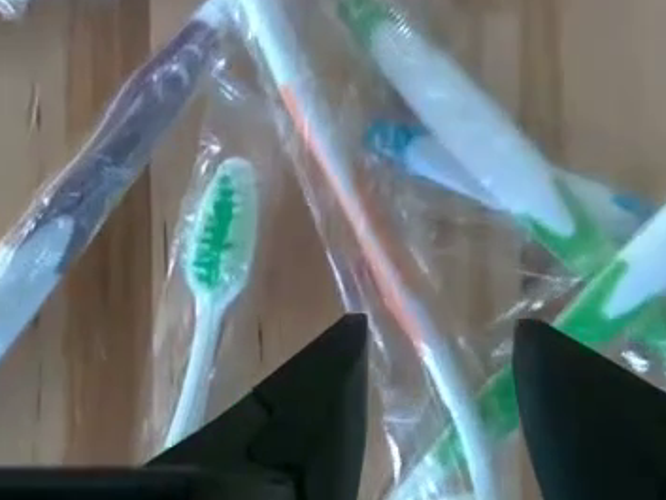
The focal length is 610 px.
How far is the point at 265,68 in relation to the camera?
0.457ft

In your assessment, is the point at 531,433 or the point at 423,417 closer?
the point at 531,433

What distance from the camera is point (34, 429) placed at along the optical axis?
5.40 inches

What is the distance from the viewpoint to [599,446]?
0.230ft

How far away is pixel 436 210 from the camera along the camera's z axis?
0.455 feet

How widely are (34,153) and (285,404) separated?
0.320ft

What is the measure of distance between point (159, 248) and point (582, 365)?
0.095m

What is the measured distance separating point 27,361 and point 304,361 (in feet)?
0.264

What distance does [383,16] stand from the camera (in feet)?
0.463

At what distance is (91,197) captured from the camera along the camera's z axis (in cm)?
13.7

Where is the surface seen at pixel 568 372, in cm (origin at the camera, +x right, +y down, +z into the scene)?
(3.2, 1.7, 8.0)

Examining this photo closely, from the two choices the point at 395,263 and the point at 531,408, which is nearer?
the point at 531,408

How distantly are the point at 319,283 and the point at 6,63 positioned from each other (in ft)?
0.276

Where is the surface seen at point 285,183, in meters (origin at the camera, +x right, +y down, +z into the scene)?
(-0.010, -0.015, 0.142)

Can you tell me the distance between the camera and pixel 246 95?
0.142 m

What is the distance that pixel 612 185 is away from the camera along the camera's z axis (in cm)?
15.1

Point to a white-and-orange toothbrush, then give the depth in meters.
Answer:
(383,282), 0.137 meters
